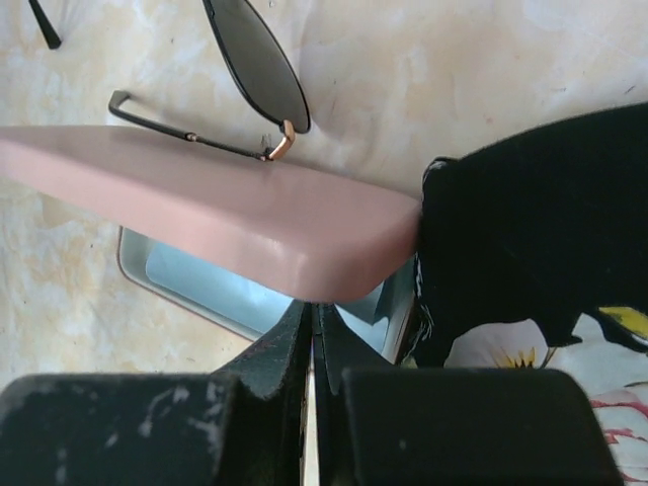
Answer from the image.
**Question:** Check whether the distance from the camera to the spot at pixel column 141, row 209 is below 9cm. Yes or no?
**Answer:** No.

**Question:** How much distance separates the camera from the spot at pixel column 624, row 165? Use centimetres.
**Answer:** 10.6cm.

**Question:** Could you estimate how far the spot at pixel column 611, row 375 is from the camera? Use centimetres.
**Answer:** 10.5cm.

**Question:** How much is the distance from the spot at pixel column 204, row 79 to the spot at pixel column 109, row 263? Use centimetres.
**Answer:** 12.7cm.

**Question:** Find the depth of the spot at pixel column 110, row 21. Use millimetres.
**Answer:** 228mm.

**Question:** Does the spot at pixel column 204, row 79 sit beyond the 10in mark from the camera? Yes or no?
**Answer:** No.

